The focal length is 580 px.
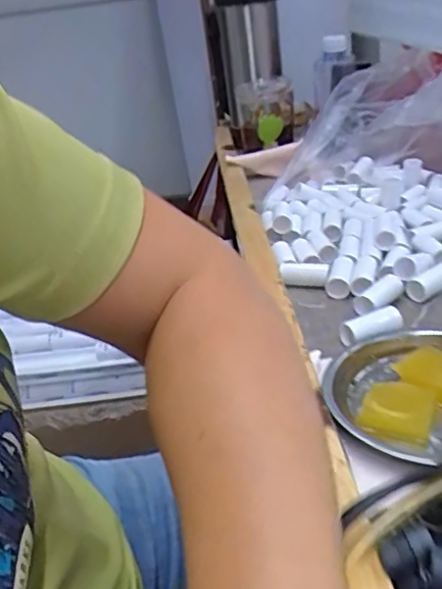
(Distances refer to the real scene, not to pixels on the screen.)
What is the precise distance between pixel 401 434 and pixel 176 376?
0.560ft

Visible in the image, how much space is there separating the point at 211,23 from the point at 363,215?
54.0cm

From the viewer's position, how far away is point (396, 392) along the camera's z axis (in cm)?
36.8

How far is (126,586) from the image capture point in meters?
0.356

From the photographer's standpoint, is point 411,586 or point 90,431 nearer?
point 411,586

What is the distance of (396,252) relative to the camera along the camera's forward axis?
53.7 centimetres

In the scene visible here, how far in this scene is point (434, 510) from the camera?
11.05 inches

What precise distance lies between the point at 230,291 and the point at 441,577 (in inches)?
5.78

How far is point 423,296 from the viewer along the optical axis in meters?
0.481

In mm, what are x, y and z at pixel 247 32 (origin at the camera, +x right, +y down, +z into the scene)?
(43, -418, 926)

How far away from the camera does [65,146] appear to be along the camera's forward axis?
0.258m

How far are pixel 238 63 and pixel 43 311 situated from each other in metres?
0.793

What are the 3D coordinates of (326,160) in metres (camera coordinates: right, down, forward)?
(0.141, -0.179, 0.775)

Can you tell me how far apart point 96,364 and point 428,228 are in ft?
1.394

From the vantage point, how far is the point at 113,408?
0.738 metres

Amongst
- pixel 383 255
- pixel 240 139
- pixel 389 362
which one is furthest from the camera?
pixel 240 139

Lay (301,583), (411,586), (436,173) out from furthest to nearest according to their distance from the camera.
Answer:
1. (436,173)
2. (411,586)
3. (301,583)

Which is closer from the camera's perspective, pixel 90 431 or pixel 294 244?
pixel 294 244

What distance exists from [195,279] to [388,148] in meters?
0.566

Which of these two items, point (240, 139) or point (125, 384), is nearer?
point (125, 384)

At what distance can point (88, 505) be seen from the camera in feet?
1.289

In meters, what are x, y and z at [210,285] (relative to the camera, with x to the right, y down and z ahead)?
(-0.005, -0.004, 0.264)

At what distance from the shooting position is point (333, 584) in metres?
0.179
